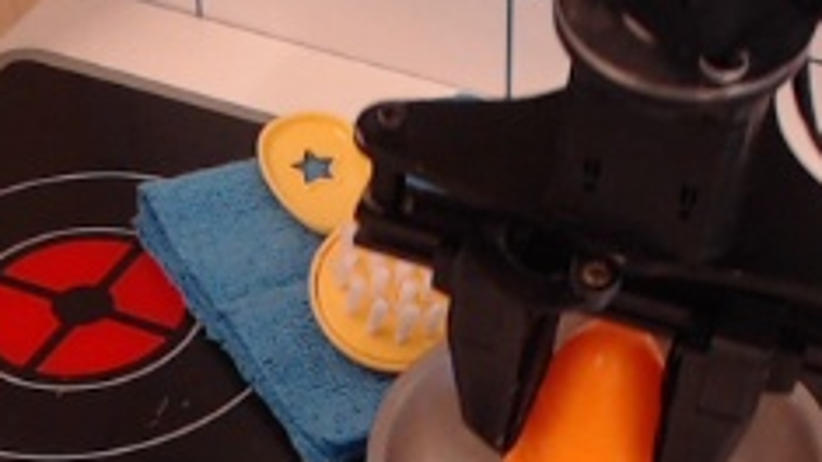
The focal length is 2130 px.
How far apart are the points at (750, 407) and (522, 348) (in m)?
0.043
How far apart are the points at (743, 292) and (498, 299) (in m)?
0.042
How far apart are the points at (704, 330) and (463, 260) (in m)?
0.043
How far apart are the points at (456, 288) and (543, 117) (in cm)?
3.3
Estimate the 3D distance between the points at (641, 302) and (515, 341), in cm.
2.3
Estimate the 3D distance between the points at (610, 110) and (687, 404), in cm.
6.5
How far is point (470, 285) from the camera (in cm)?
36.8
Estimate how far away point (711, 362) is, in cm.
36.3
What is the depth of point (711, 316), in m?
0.367
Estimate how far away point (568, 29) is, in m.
0.316
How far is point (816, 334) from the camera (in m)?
0.367
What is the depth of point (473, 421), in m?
0.401
